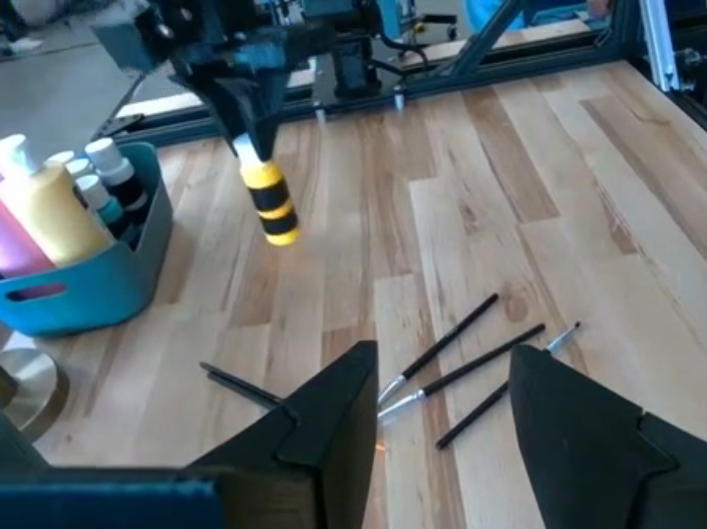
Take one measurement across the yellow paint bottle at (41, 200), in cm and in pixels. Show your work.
Actual size ≈ 4.8 cm
Opposite edges: (16, 217), (71, 180)
Apparent size = √((71 - 16)² + (217 - 180)²) = 66 px
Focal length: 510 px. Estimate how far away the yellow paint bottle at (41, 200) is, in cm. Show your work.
Distance from the camera = focal length × actual size / apparent size = 510 × 4.8 / 66 = 37.1 cm
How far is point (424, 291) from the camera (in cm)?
42.1
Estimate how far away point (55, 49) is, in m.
4.315
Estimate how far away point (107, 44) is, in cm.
31.4
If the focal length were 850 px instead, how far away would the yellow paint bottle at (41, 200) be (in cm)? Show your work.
Distance from the camera = focal length × actual size / apparent size = 850 × 4.8 / 66 = 61.8 cm
